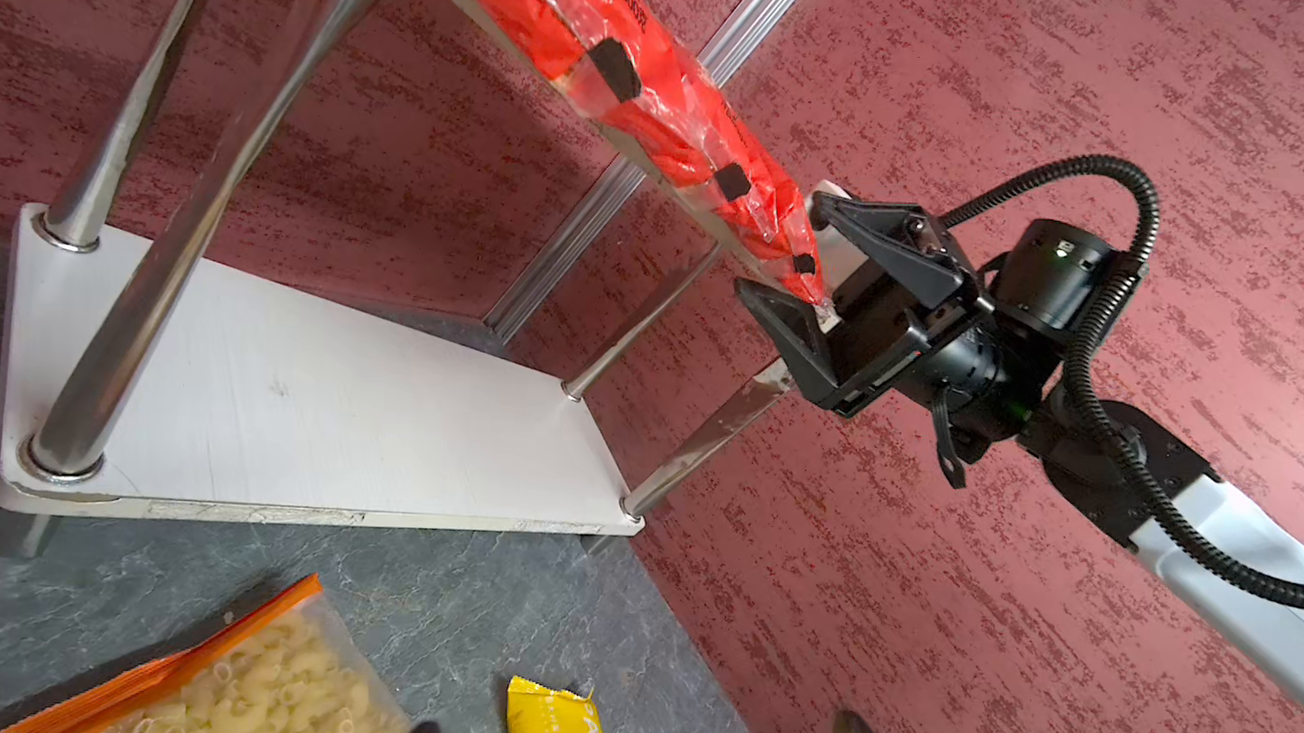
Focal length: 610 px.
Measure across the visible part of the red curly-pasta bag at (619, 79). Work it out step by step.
Real size ≈ 3.7 cm
Endpoints: (581, 114), (671, 34)
Size in pixels = √((671 - 581)² + (114 - 34)²) = 120 px
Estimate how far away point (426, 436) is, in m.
0.490
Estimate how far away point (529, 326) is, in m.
0.891
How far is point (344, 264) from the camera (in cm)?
64.1
